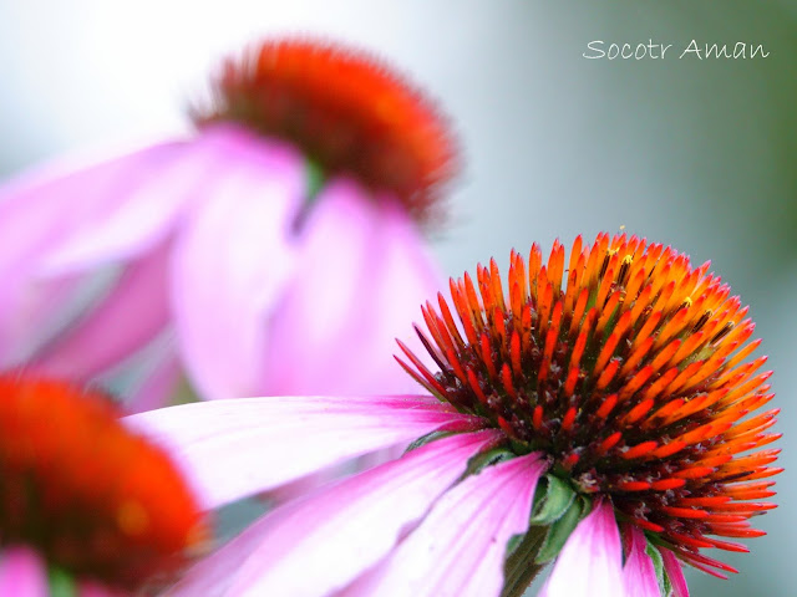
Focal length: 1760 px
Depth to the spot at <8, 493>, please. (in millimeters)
144 millimeters.
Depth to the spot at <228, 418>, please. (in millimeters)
157 millimeters.
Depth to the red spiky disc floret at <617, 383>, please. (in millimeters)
172 millimeters.
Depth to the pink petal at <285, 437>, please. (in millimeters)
154 millimeters.
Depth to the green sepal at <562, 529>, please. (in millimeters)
156 millimeters.
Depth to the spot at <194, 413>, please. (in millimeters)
158 millimeters.
